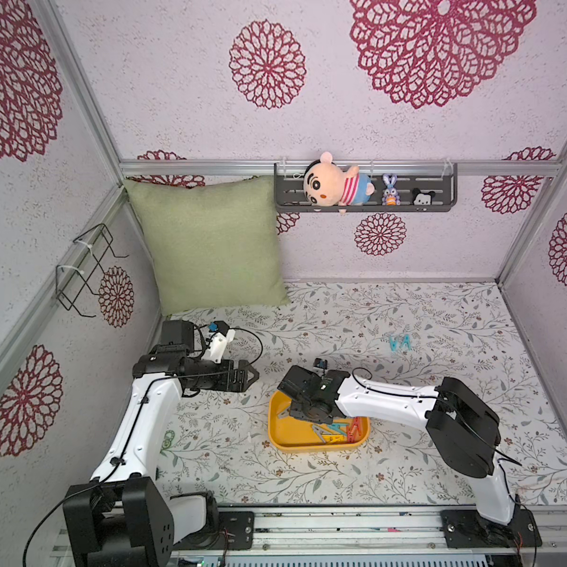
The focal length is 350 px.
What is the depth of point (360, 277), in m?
1.291
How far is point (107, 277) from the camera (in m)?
0.938
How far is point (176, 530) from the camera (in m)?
0.536
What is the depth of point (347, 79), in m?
0.808
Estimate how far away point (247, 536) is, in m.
0.747
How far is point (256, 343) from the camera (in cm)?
107.6
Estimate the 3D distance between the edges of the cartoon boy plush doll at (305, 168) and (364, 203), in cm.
17.0
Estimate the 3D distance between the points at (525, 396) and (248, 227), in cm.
89.3
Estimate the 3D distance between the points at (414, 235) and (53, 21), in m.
1.013
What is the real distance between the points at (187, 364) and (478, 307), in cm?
95.1
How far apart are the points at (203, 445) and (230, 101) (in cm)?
84.3
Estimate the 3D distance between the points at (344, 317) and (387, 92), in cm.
62.3
